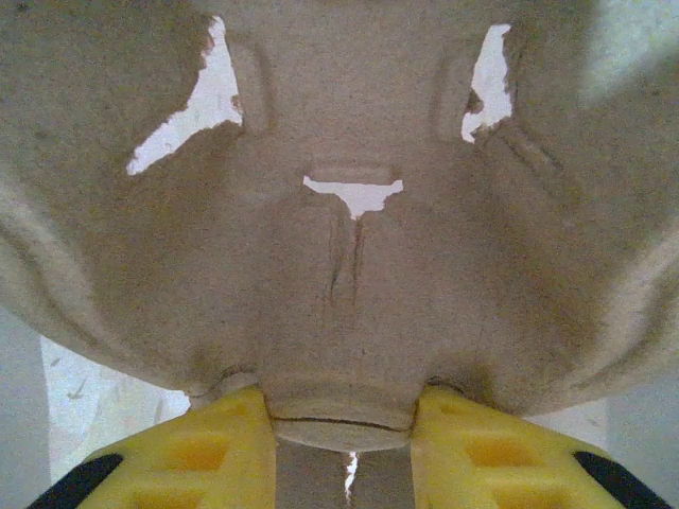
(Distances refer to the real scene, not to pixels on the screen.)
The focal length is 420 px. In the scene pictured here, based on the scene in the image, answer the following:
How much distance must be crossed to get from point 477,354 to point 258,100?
79 mm

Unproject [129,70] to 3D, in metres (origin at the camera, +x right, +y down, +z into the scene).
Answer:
(-0.037, -0.032, 0.072)

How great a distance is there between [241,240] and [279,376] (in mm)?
34

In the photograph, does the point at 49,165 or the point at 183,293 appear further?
the point at 183,293

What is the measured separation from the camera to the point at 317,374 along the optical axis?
0.09 m

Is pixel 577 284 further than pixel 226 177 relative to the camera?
No

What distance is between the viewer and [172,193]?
0.09 meters

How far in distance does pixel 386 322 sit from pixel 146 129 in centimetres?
6.2

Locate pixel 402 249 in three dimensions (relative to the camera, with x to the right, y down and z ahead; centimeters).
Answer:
(1.4, 0.0, 9.7)

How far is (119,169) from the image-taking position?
0.249 ft

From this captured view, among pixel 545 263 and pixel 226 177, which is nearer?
pixel 545 263

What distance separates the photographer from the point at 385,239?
98 mm

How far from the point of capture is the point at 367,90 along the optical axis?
0.10m

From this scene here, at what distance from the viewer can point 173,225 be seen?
9.3 centimetres

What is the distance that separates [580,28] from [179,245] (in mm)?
89

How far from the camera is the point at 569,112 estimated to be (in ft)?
0.24

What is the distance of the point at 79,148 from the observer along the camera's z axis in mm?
68

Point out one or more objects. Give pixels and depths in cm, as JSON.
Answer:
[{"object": "brown pulp carrier", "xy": [350, 244], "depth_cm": 9.6}]
